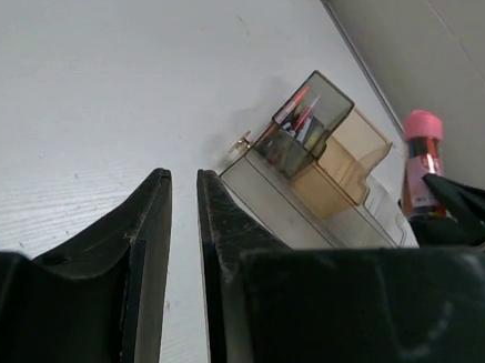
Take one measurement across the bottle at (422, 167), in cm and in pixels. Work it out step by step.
True size ≈ 12.4 cm
Edge pixels: (421, 110), (424, 214)
Size in pixels = √((424 − 421)² + (214 − 110)²) = 104 px
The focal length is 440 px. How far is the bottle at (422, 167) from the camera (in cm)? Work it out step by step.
Distance = focal length × true size / size in pixels = 440 × 12.4 / 104 = 52.5 cm
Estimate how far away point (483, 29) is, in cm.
72.9
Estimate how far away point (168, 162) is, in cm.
51.7
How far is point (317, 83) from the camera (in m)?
0.65
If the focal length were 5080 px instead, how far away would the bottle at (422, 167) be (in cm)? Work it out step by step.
Distance = focal length × true size / size in pixels = 5080 × 12.4 / 104 = 605.7 cm
